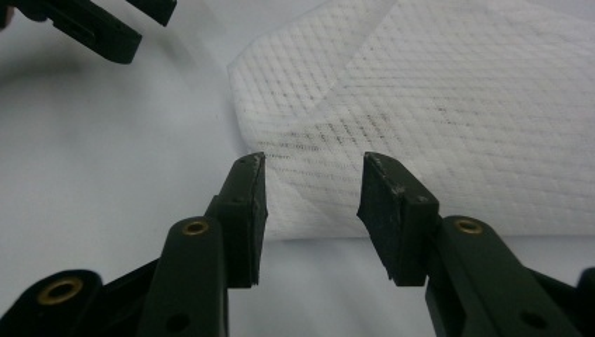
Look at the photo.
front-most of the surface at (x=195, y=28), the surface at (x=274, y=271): surface at (x=274, y=271)
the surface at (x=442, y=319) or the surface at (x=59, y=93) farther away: surface at (x=59, y=93)
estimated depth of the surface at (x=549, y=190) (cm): 14.3
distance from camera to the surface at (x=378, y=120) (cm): 15.1
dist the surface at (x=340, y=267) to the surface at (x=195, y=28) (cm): 22.4
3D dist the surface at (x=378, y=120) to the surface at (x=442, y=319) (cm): 10.3
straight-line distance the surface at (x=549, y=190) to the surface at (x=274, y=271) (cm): 13.9
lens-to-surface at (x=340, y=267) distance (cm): 15.7
